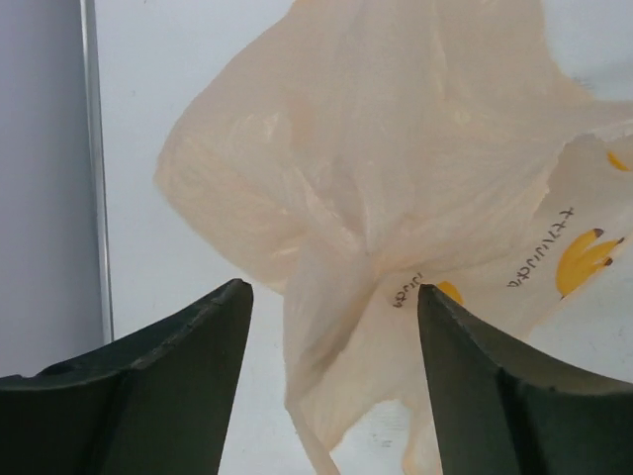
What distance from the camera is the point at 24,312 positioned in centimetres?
43.9

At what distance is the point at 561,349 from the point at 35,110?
571mm

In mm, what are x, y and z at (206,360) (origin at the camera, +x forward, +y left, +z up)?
(108, 27, -31)

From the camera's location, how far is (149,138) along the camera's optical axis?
1.566ft

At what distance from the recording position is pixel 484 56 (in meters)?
0.360

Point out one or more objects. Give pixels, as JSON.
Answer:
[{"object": "bag", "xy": [405, 147]}]

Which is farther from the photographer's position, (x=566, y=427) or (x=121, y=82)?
(x=121, y=82)

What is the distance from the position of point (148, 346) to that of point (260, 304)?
0.343m

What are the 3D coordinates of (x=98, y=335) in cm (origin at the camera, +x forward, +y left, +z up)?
(50.6, 24.9, -11.3)

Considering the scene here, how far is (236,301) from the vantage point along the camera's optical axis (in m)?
0.136

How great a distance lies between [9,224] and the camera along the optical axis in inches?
17.17

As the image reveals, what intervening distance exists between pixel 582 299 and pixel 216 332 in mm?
337

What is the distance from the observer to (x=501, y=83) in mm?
357

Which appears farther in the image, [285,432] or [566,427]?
[285,432]

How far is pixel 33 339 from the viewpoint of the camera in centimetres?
44.4

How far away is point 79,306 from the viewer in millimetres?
496

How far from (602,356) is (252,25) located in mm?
451

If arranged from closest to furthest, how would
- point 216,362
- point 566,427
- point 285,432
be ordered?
point 566,427, point 216,362, point 285,432
